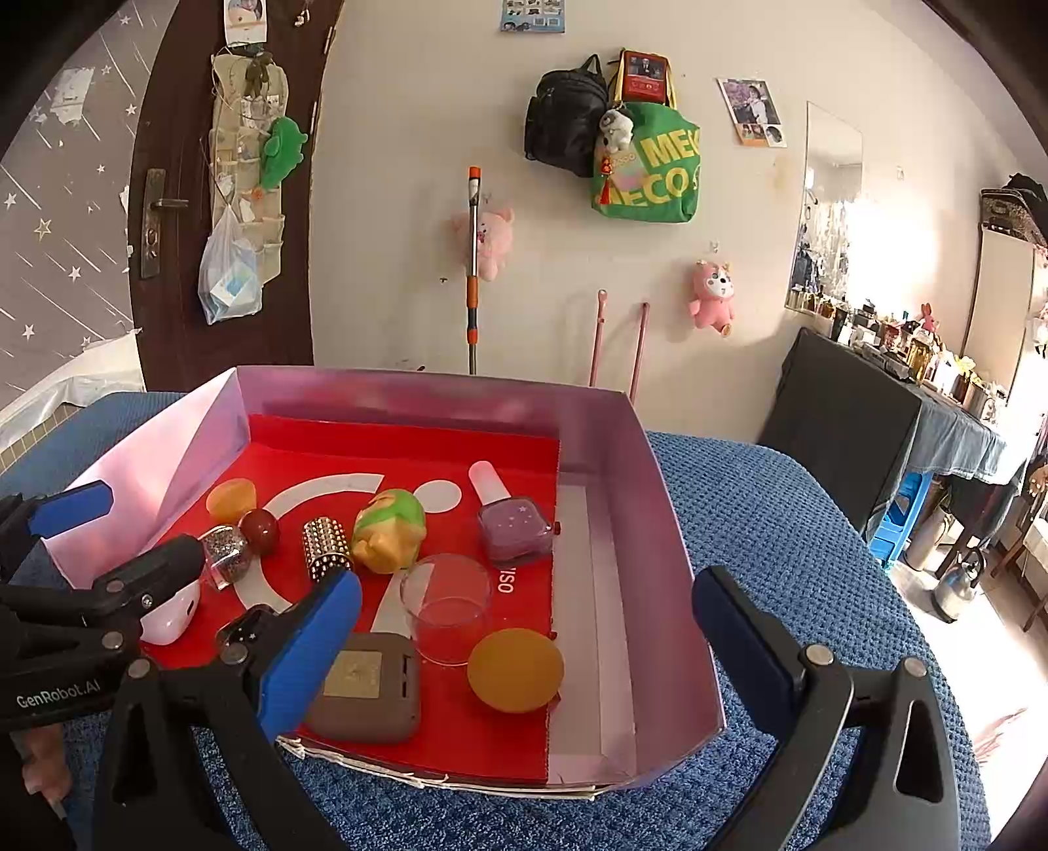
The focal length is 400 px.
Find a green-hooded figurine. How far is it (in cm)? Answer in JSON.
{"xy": [391, 524], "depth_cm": 18.7}
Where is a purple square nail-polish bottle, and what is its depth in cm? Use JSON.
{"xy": [515, 530], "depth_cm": 20.8}
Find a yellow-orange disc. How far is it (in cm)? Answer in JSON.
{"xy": [515, 671], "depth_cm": 13.9}
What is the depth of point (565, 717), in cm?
14.0
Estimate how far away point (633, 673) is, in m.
0.155
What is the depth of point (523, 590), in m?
0.196
